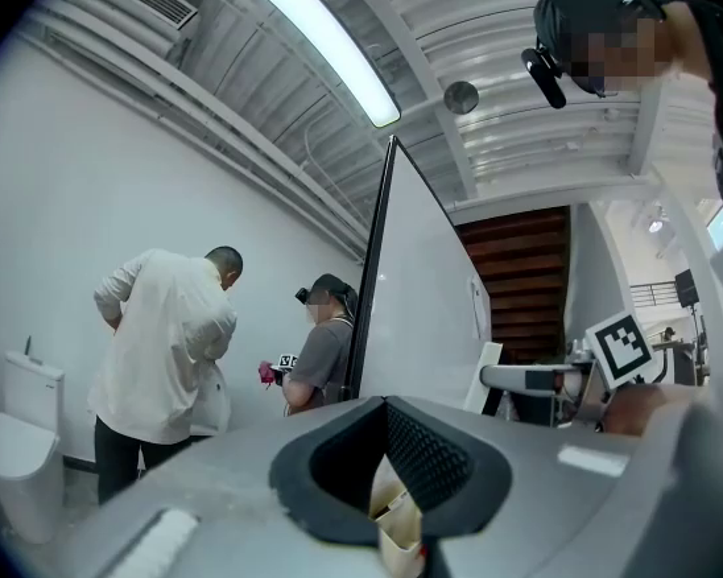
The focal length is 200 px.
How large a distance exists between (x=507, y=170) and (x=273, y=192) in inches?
83.88

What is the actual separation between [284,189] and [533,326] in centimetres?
336.2

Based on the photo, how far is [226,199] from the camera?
1.53m

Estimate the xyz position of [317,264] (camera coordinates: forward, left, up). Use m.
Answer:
(2.179, 0.490, 0.271)

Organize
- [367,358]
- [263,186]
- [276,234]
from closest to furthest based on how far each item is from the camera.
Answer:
[367,358] < [263,186] < [276,234]

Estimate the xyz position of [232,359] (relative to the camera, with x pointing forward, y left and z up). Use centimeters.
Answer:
(140.5, 103.4, -55.7)

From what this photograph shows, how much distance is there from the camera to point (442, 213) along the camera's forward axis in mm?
629

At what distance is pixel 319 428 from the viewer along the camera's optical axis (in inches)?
2.75

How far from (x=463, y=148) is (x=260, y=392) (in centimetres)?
250.5

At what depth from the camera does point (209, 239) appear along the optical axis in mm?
1403

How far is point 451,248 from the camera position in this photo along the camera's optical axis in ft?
2.11

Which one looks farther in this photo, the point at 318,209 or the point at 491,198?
the point at 318,209

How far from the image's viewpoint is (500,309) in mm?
2102

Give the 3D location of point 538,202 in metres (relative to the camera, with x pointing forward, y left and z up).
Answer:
(1.249, -1.491, 0.751)

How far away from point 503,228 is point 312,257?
6.612ft

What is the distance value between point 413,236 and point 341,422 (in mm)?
410

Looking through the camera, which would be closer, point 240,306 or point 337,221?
point 240,306

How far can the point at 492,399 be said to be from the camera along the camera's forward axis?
0.592ft

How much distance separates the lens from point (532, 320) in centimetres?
196.0

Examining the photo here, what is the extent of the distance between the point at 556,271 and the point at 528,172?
1150 millimetres

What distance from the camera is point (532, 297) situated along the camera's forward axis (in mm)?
1903

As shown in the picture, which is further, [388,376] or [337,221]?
[337,221]

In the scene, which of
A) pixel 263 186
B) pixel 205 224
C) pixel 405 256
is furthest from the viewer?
pixel 263 186
